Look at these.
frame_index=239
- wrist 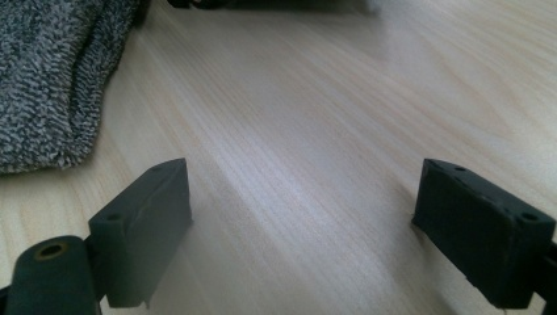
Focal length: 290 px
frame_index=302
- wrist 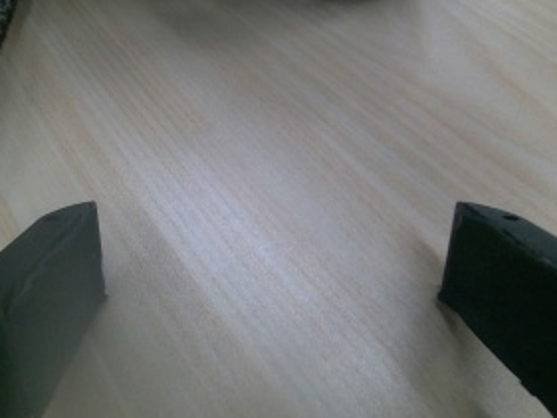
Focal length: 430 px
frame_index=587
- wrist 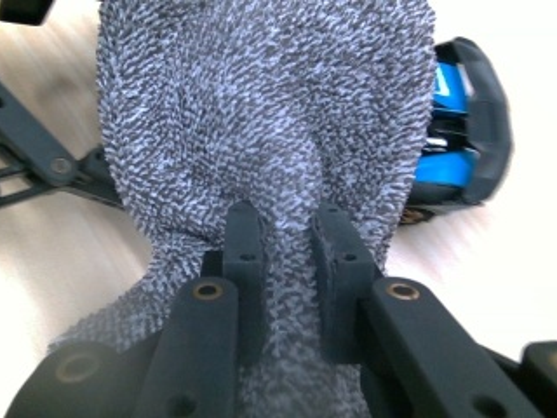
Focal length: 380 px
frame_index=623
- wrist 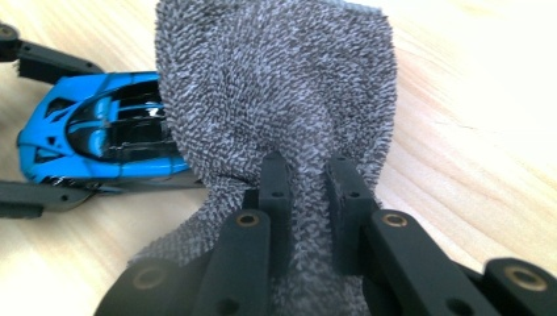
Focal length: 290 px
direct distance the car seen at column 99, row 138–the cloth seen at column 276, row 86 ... 0.10 metres
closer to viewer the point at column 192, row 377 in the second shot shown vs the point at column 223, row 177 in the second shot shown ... the point at column 192, row 377 in the second shot shown
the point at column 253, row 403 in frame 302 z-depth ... 0.09 metres
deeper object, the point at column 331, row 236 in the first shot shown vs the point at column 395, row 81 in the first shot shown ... the point at column 395, row 81 in the first shot shown
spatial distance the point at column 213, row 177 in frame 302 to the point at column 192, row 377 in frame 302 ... 0.05 metres
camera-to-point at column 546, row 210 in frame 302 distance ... 0.12 metres
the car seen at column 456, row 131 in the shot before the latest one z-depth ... 0.14 metres
